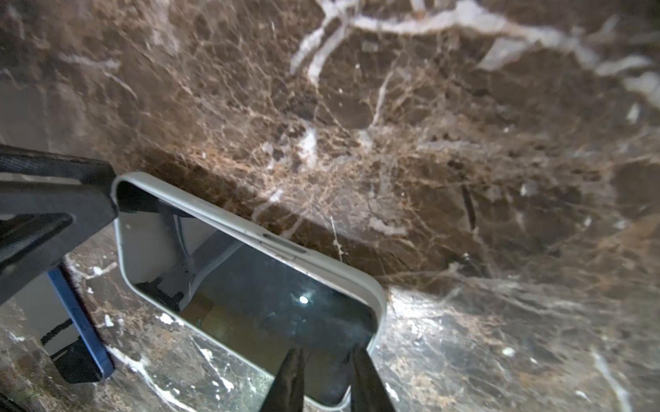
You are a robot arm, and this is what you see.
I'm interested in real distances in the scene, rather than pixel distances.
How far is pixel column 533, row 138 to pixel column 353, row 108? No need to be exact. 63 millimeters
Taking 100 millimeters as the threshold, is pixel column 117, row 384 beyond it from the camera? yep
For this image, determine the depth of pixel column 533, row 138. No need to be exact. 89 millimeters
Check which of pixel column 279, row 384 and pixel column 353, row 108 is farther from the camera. pixel column 353, row 108
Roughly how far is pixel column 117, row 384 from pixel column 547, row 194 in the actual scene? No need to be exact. 310 millimeters
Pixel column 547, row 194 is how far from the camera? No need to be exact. 91 millimeters
